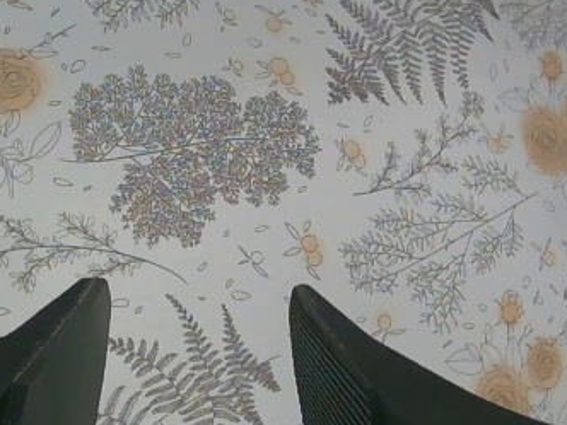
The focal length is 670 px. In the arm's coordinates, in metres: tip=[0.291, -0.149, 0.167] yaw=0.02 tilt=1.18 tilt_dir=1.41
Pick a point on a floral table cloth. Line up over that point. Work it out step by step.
Floral table cloth: pixel (412, 57)
Where the gripper would land: (54, 343)
Offset right in the picture ≈ 0.200 m
Offset up in the picture ≈ 0.173 m
Picture right, in the arm's axes = (cos(yaw), sin(yaw)) = (cos(0.02), sin(0.02)) = (1.000, 0.020)
Picture up, in the arm's axes = (-sin(yaw), cos(yaw)) = (-0.020, 1.000)
Move = offset right * picture right + offset up * picture up = 0.200 * (1.000, 0.020) + 0.173 * (-0.020, 1.000) = (0.197, 0.177) m
New position = tip + move = (0.291, -0.149) + (0.197, 0.177) = (0.488, 0.028) m
Length of the move = sqrt(0.197^2 + 0.177^2) = 0.265 m
Lined up before the move (within 0.02 m)? 0.265 >= 0.02, so no
